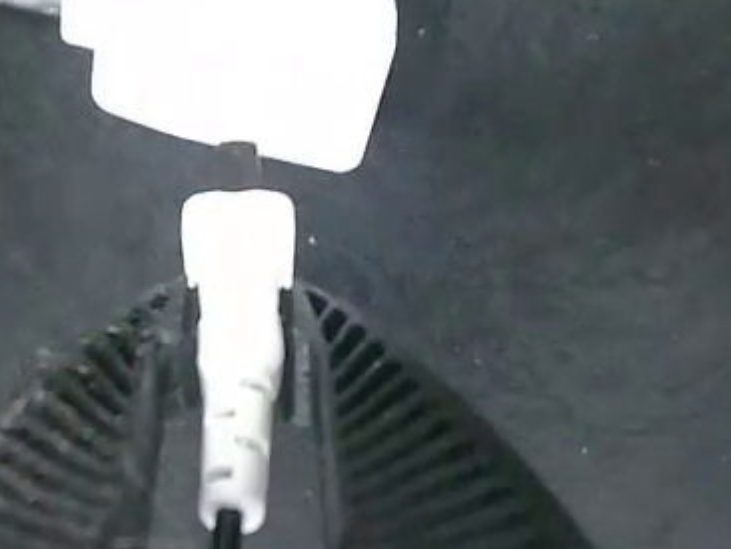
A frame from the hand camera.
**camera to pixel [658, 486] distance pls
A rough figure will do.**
0.23 m.

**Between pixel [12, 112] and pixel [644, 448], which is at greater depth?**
Pixel [644, 448].

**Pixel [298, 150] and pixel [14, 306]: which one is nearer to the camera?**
Pixel [298, 150].

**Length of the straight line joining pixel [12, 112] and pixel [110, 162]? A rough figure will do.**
0.02 m.

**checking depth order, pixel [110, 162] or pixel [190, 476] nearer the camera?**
Pixel [110, 162].

